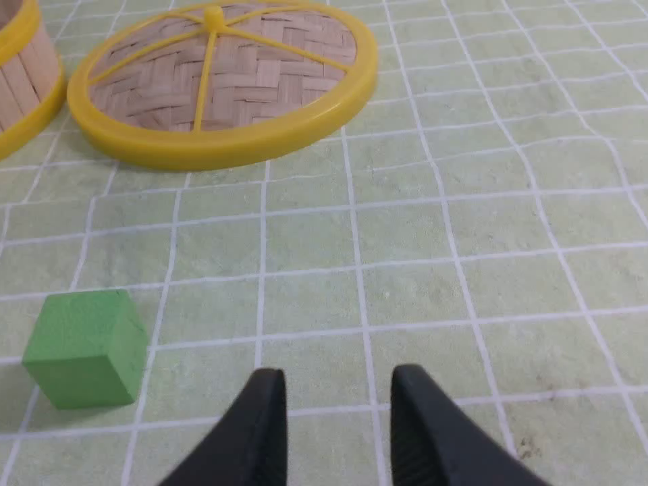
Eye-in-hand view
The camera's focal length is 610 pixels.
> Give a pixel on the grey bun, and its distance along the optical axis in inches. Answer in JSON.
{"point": null, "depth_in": null}
